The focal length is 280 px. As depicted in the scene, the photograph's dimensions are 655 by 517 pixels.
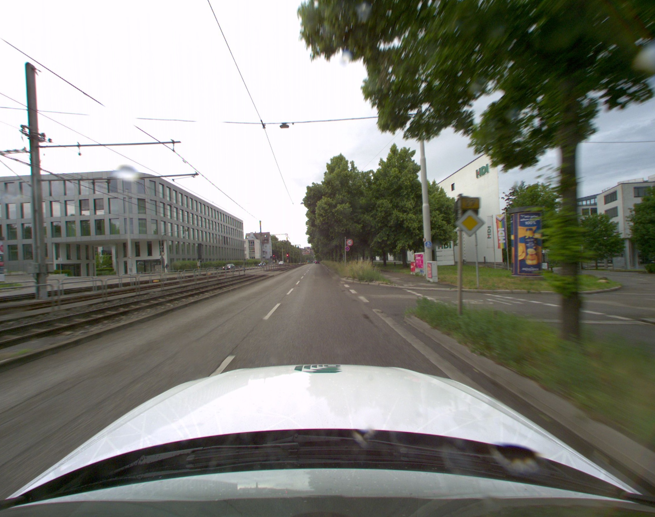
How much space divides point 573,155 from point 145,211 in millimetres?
57009

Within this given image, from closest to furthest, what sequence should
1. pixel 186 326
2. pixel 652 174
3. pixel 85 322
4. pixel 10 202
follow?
pixel 186 326 → pixel 85 322 → pixel 10 202 → pixel 652 174

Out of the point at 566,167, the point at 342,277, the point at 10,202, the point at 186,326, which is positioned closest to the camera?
the point at 566,167

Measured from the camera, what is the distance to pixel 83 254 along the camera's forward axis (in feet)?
170

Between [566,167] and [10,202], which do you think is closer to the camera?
[566,167]

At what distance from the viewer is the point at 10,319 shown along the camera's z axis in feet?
25.7

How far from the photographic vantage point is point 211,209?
77193mm

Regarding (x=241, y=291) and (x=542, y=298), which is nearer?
(x=542, y=298)

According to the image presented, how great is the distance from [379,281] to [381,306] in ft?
26.8

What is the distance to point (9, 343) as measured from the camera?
18.6 ft

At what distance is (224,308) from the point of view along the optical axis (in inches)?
370

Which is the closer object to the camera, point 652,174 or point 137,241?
point 137,241

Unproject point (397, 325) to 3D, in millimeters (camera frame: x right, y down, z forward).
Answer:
(1560, 1513, 6460)

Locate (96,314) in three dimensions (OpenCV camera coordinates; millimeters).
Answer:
(-8299, 1972, 9682)

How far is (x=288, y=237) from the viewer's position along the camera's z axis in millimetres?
64186

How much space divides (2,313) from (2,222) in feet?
190

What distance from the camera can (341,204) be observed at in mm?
28351

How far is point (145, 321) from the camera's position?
7.33 m

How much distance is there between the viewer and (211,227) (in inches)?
3037

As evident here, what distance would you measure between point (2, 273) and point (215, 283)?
20273 mm

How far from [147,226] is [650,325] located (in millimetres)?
57676

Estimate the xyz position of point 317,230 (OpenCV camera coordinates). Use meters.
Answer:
(-1.45, -3.76, 38.73)

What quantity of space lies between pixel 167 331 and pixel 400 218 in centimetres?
2470
